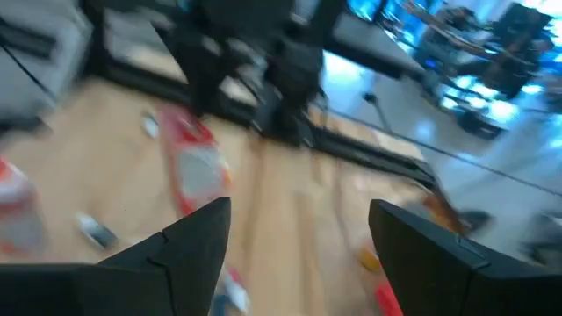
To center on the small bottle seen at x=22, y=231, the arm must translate left.
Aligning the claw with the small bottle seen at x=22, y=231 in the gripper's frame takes 9.6 in left and 3.8 in down.
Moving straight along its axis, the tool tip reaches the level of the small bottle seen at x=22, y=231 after 4.8 in.
